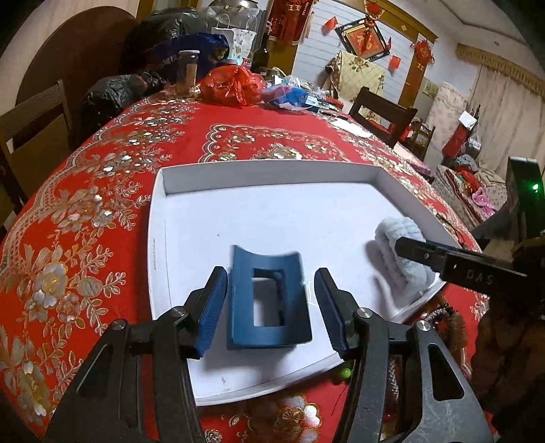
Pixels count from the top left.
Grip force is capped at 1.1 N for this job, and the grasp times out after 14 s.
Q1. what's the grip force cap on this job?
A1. The grip force cap is 1.1 N.

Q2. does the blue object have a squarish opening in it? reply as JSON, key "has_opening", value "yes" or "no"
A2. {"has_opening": "yes"}

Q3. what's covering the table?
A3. a red floral tablecloth

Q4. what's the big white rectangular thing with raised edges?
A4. a tray

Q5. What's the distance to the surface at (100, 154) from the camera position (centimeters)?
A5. roughly 26.2 centimeters

